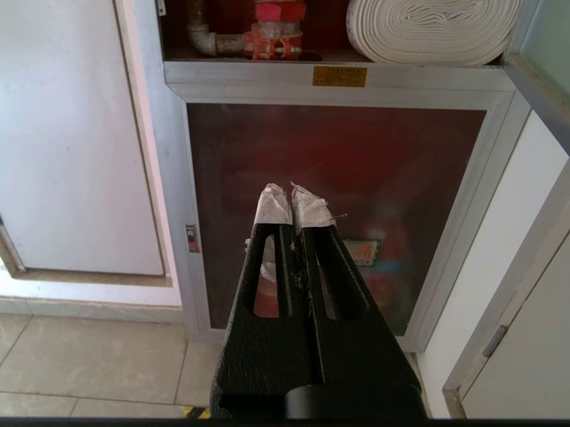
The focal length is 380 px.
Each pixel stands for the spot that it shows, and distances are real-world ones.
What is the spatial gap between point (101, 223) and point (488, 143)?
1.062m

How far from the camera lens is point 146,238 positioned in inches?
47.93

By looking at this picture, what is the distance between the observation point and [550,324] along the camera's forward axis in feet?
2.431

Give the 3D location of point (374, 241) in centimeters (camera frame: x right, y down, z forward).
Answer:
(21.0, 6.5, 93.0)

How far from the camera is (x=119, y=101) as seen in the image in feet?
3.104

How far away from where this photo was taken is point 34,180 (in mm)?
1089

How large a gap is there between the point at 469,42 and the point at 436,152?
0.657 feet

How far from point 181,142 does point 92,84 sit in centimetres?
35.0

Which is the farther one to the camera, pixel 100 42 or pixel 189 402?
pixel 189 402

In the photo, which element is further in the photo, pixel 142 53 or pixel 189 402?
pixel 189 402

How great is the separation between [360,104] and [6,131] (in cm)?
93.0

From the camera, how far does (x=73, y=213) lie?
1161 mm

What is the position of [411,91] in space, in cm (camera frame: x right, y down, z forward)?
(22.6, -21.9, 71.1)

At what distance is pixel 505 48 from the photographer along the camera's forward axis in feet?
2.257

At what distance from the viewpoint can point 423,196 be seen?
85.2cm

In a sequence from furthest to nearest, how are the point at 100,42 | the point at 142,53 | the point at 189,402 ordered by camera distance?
the point at 189,402, the point at 100,42, the point at 142,53

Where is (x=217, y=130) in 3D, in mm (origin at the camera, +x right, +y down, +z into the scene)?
(-133, -162, 755)

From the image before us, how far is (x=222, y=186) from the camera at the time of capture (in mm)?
833

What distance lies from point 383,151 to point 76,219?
0.941 metres

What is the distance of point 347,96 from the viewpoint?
2.352 feet

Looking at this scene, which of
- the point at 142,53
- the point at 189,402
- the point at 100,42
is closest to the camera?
the point at 142,53

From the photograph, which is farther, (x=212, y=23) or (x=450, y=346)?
(x=450, y=346)

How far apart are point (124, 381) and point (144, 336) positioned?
0.170m
